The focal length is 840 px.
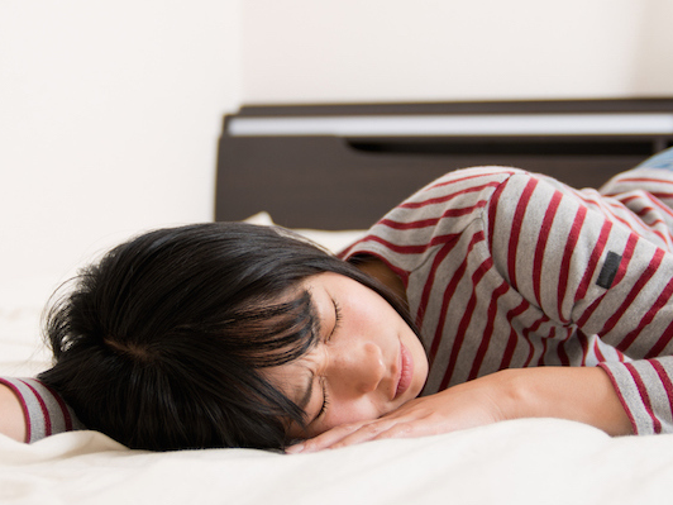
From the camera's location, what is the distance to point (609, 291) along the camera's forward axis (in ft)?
2.41

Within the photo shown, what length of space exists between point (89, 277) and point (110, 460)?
0.64 ft

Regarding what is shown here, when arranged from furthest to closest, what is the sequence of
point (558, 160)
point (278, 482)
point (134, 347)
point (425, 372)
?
point (558, 160) → point (425, 372) → point (134, 347) → point (278, 482)

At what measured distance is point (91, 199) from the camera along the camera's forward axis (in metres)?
1.65

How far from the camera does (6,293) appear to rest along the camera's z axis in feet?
3.83

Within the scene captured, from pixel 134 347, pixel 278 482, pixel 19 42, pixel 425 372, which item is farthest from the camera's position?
pixel 19 42

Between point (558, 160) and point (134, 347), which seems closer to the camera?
point (134, 347)

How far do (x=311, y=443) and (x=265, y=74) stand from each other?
6.33 ft

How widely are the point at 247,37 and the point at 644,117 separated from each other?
107 centimetres

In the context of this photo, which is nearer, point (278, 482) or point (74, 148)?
point (278, 482)

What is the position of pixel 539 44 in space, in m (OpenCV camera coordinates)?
(0.51, -0.53, 2.21)

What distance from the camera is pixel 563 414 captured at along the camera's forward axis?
0.64 m

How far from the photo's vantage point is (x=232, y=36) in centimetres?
235

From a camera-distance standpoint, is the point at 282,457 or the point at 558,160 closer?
the point at 282,457

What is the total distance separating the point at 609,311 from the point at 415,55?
5.44 feet

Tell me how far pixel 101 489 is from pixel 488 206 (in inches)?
18.7

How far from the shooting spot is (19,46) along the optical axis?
1.41 metres

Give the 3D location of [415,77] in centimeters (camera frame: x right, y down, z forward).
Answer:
(21, -47, 229)

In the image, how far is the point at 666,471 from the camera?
0.50m

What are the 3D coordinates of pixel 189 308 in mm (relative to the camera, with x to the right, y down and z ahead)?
(-109, 41, 612)

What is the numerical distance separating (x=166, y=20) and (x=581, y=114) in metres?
1.00

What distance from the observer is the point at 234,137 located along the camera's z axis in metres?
2.25

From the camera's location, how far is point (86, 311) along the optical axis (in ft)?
2.18
